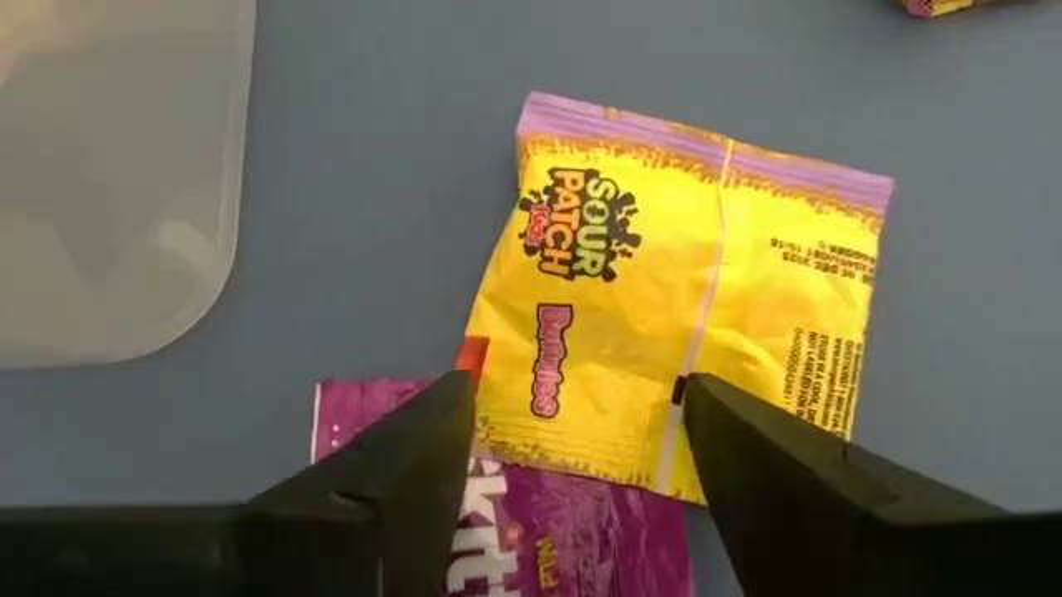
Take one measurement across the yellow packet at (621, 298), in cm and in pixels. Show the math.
Real size: about 7.8 cm
Opposite edges: (486, 268), (864, 352)
Size in pixels = sqrt((864 - 486)^2 + (352 - 268)^2) = 387 px
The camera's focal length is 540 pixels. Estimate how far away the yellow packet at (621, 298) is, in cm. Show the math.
Distance = focal length * real size / size in pixels = 540 * 7.8 / 387 = 10.9 cm
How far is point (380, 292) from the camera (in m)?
0.114
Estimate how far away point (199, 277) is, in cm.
11.3
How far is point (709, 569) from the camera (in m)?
0.103
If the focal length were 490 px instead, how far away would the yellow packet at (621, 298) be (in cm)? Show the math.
Distance = focal length * real size / size in pixels = 490 * 7.8 / 387 = 9.9 cm
